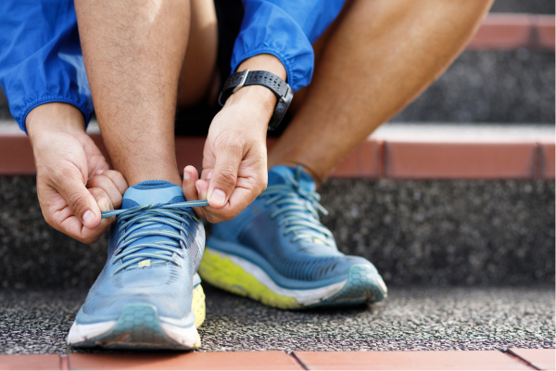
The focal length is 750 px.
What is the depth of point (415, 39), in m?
0.97
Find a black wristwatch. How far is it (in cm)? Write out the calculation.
Pixel: (262, 82)
Opposite edges: (227, 79), (291, 101)
Size in pixels = sqrt((291 - 227)**2 + (101 - 79)**2) = 68 px
Real size ~ 7.4 cm
Depth = focal length * real size / size in pixels = 750 * 7.4 / 68 = 81.6 cm
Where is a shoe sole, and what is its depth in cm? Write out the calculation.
Pixel: (282, 297)
Opposite edges: (198, 271), (385, 295)
Size in pixels = sqrt((385 - 198)**2 + (295 - 271)**2) = 189 px
Real size ~ 22.5 cm
Depth = focal length * real size / size in pixels = 750 * 22.5 / 189 = 89.3 cm
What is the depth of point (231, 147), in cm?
75.3
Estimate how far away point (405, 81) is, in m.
0.98
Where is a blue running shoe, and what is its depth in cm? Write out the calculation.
Pixel: (286, 251)
Opposite edges: (214, 225), (385, 290)
Size in pixels = sqrt((385 - 214)**2 + (290 - 225)**2) = 183 px
Real size ~ 22.5 cm
Depth = focal length * real size / size in pixels = 750 * 22.5 / 183 = 92.2 cm
